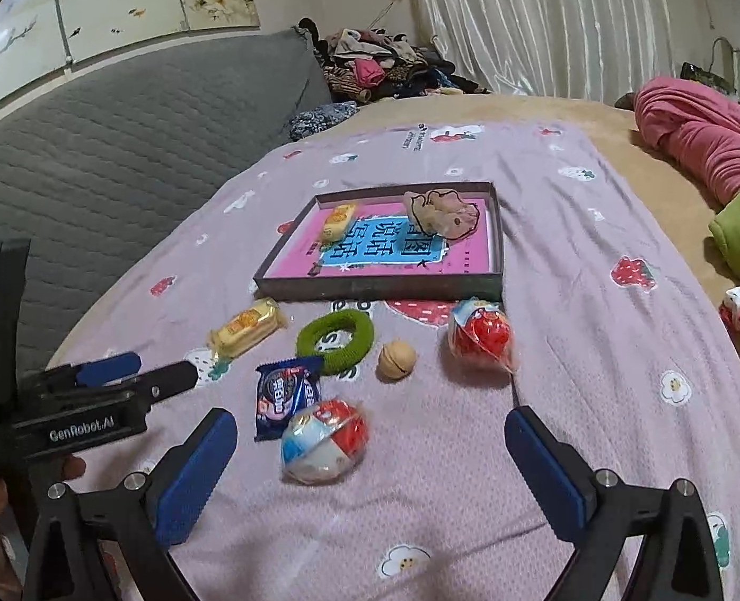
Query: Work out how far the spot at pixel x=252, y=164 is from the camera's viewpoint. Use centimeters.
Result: 105.8
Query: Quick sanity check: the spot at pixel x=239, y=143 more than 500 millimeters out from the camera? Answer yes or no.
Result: yes
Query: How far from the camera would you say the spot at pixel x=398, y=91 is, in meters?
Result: 1.596
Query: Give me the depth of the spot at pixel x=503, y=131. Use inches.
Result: 28.2
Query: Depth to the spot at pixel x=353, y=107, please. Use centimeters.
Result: 138.0
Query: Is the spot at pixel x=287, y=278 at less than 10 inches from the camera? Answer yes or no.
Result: no
